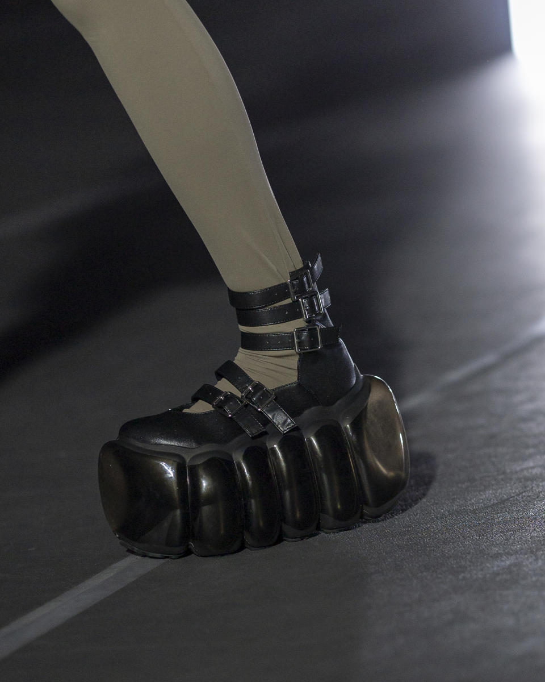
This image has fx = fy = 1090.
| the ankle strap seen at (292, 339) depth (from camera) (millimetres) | 1097 |
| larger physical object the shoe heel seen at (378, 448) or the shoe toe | shoe heel |
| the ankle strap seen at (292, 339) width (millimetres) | 23 |
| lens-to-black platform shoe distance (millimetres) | 1057 |
